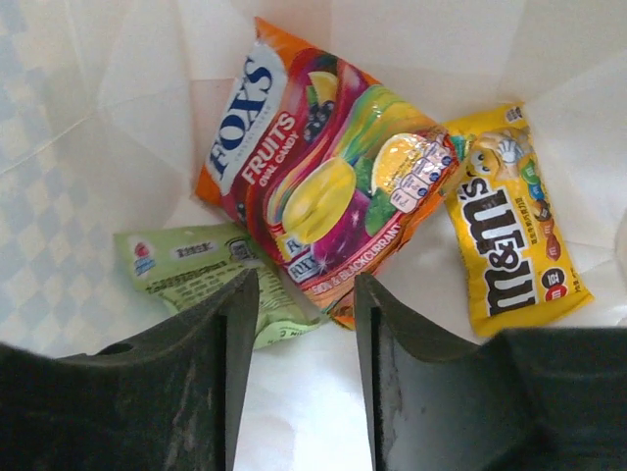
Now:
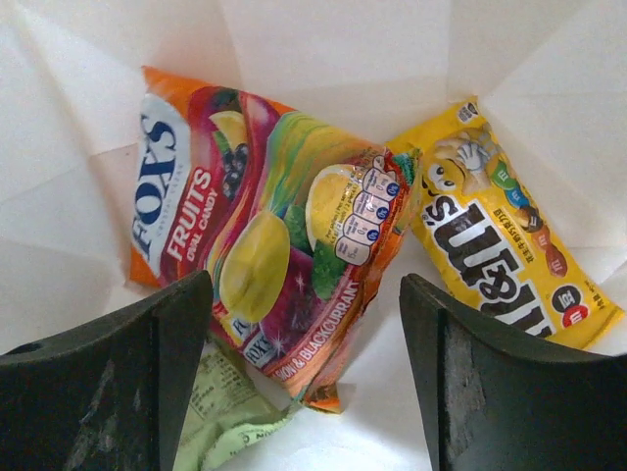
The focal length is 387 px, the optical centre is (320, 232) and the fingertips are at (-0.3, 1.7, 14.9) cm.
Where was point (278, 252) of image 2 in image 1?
[343, 191]
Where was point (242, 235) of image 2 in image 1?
[313, 173]
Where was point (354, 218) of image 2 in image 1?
[411, 176]
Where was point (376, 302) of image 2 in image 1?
[410, 244]
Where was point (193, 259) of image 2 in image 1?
[265, 185]
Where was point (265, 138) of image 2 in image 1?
[352, 101]
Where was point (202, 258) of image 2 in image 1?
[273, 185]
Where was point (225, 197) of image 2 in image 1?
[305, 141]
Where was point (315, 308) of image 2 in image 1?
[361, 240]
